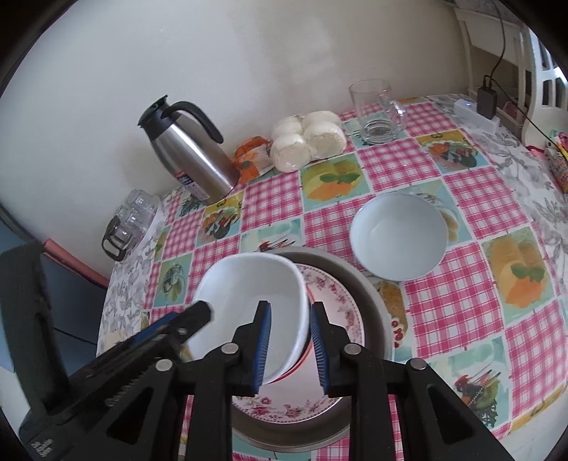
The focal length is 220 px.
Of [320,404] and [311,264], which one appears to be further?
[311,264]

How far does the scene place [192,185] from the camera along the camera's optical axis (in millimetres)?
442

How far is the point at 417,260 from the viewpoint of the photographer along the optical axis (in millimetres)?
216

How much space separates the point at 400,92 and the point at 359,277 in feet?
1.82

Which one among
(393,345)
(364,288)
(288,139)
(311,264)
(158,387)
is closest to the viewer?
(158,387)

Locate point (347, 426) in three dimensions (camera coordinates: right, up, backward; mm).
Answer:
(54, -160, -144)

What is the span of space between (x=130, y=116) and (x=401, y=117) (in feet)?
2.27

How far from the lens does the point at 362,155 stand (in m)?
0.36

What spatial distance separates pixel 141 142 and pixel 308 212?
587 millimetres

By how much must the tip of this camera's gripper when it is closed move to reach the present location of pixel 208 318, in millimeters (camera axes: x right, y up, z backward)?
(-61, -15, -23)

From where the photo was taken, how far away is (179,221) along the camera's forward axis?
1.741ft

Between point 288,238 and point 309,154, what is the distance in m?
0.17

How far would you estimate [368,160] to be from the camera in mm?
351

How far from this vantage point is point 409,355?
0.645ft

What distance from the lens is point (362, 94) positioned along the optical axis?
0.932ft

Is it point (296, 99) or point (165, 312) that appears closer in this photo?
point (165, 312)

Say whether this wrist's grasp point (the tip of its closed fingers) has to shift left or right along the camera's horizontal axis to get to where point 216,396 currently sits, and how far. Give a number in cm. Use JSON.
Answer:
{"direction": "left", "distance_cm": 2.3}

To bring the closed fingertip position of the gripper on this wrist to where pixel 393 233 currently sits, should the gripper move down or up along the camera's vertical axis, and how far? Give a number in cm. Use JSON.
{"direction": "up", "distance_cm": 5.7}

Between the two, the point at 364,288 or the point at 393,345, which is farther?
the point at 364,288

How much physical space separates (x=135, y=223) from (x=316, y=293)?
60.4 cm

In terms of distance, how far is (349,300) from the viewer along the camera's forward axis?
8.12 inches

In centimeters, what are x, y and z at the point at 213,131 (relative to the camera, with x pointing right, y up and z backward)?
(-14.3, 23.0, -35.9)

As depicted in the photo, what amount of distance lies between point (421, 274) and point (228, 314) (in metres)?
0.19

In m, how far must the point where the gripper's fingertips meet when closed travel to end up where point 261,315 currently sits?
0.03

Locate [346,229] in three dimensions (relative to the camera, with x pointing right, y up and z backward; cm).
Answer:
(8.5, 3.0, -30.9)

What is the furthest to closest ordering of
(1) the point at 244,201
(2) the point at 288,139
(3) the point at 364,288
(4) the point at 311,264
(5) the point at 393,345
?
(1) the point at 244,201 → (2) the point at 288,139 → (4) the point at 311,264 → (3) the point at 364,288 → (5) the point at 393,345

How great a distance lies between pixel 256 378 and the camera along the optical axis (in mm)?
68
